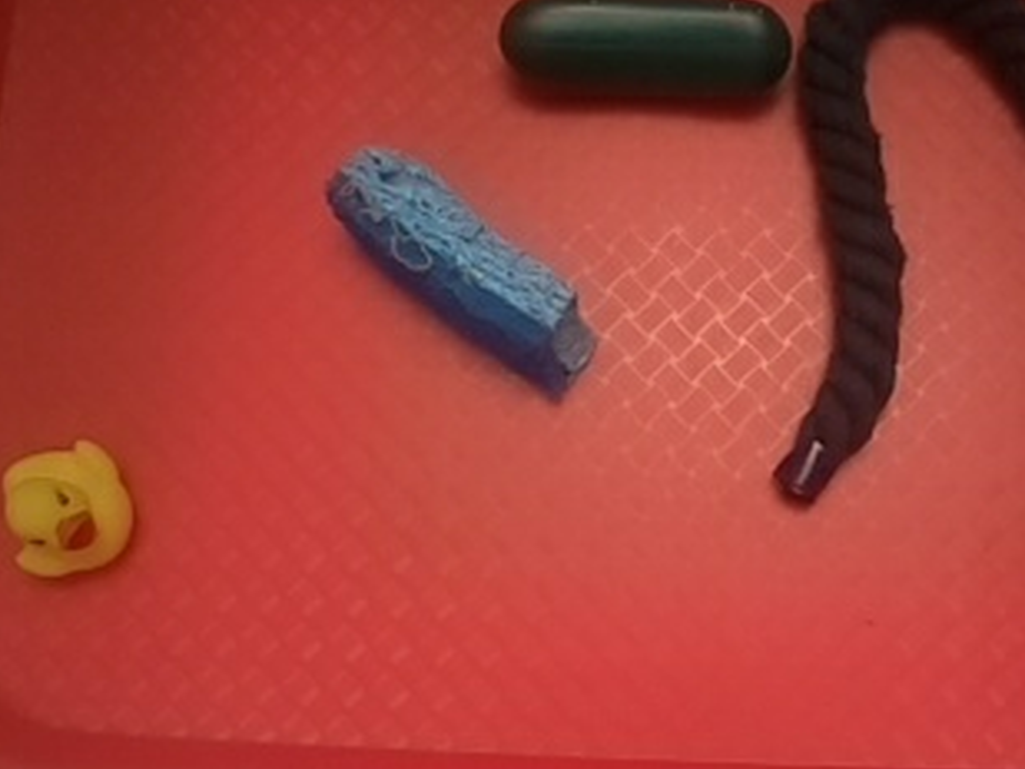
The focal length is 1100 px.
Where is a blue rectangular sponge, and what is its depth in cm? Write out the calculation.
Location: (452, 266)
Edges: (344, 169), (584, 367)
Apparent size = √((584 − 344)² + (367 − 169)²) = 311 px
True size ≈ 7.5 cm
Depth = focal length × true size ÷ apparent size = 1100 × 7.5 ÷ 311 = 26.5 cm
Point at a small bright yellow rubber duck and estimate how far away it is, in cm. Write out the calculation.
Location: (71, 512)
Edges: (7, 529), (129, 494)
Apparent size = √((129 − 7)² + (529 − 494)²) = 127 px
True size ≈ 2.9 cm
Depth = focal length × true size ÷ apparent size = 1100 × 2.9 ÷ 127 = 25.1 cm
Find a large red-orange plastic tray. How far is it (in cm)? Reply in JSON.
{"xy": [651, 724], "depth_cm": 27.8}
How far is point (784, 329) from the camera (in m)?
0.28
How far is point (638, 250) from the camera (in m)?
0.29
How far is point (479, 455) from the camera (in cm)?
28.4
